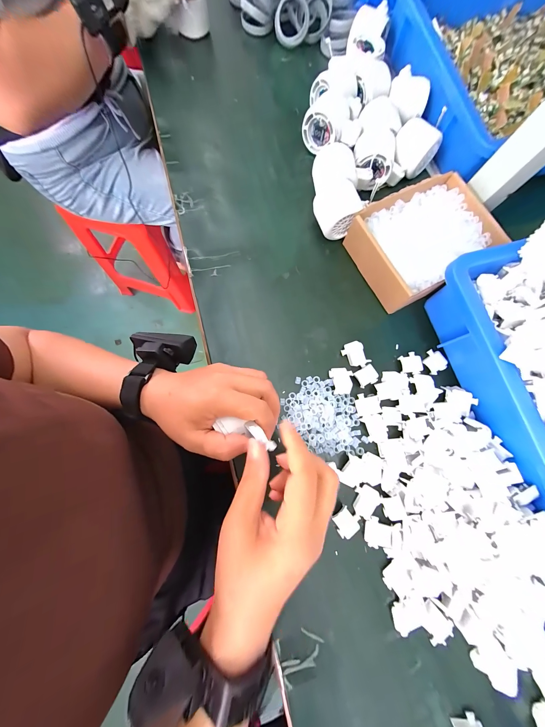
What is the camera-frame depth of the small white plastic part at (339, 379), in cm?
30.2
